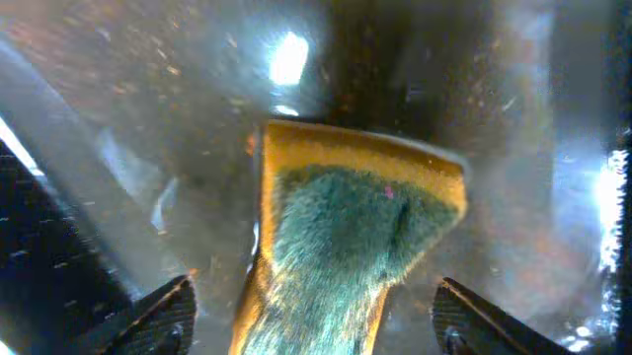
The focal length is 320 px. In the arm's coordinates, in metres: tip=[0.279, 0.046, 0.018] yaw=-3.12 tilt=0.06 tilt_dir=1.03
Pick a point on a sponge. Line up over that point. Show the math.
Sponge: pixel (378, 173)
Spot straight below the gripper: (314, 249)
Offset right in the picture ≈ 0.019 m
Offset up in the picture ≈ 0.033 m
Picture right, in the arm's axes = (cos(yaw), sin(yaw)) = (cos(-3.12), sin(-3.12)) = (-1.000, -0.022)
Picture up, in the arm's axes = (-sin(yaw), cos(yaw)) = (0.022, -1.000)
Move = offset right × picture right + offset up × picture up = 0.019 × (-1.000, -0.022) + 0.033 × (0.022, -1.000) = (-0.018, -0.033) m
New position = tip + move = (0.279, 0.046) + (-0.018, -0.033) = (0.261, 0.013) m
Length of the move = √((-0.018)² + (-0.033)²) = 0.038 m
Already lined up (within 0.02 m)? 0.038 ≥ 0.02, so no
